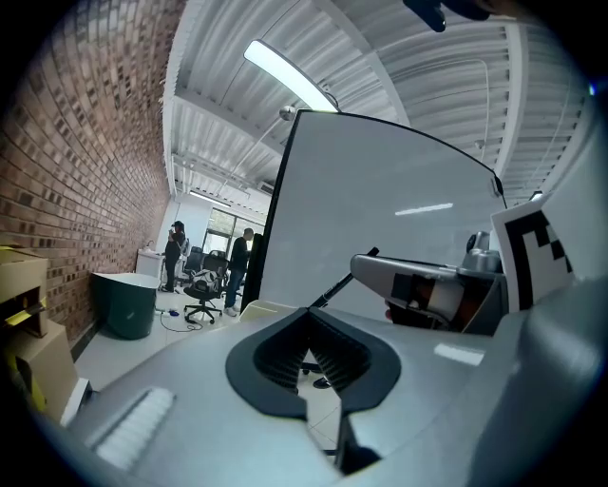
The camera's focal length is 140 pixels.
Query: I'd like the distance from the camera to the spot at (354, 272). Use centimeters.
Result: In camera coordinates, the spot at (354, 272) has a depth of 14cm.
Query: depth of the spot at (294, 262)
Use centimeters.
Result: The camera sees the spot at (294, 262) at a depth of 36cm.
Query: I need to know which of the spot at (326, 213) and the spot at (280, 109) is farther from the camera.
Result: Of the spot at (326, 213) and the spot at (280, 109), the camera is farther from the spot at (280, 109).
Query: Which one is more distant from the lens: the spot at (322, 218) or the spot at (184, 304)?
Result: Depth comparison of the spot at (322, 218) and the spot at (184, 304): the farther is the spot at (184, 304).
Query: distance from camera to the spot at (337, 131)? Use centimeters.
Result: From the lens, the spot at (337, 131) is about 45cm away.
Query: Estimate the true distance between the spot at (337, 131) and the spot at (184, 304). Use centimeters.
Result: Between the spot at (337, 131) and the spot at (184, 304), the distance is 330cm.
